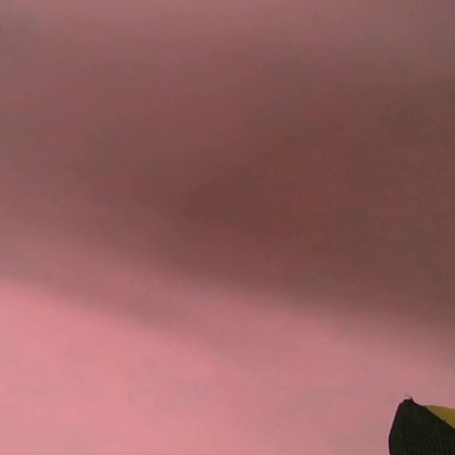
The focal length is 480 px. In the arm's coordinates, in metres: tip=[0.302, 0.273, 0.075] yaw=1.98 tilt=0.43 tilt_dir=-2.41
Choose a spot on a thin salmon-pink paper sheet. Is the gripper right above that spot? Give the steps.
Thin salmon-pink paper sheet: at (231, 193)
Spot straight below the gripper: (188, 354)
Gap right in the picture ≈ 0.014 m
Gap up in the picture ≈ 0.050 m
Picture right, in the arm's axes = (cos(yaw), sin(yaw)) = (cos(1.98), sin(1.98)) = (-0.398, 0.917)
Picture up, in the arm's axes = (-sin(yaw), cos(yaw)) = (-0.917, -0.398)
Move = gap right · picture right + gap up · picture up = 0.014 · (-0.398, 0.917) + 0.050 · (-0.917, -0.398) = (-0.051, -0.007) m
New position = tip + move = (0.302, 0.273) + (-0.051, -0.007) = (0.251, 0.266) m
Distance to move = √((-0.051)² + (-0.007)²) = 0.051 m
Lined up (within 0.02 m)? 0.051 ≥ 0.02, so no
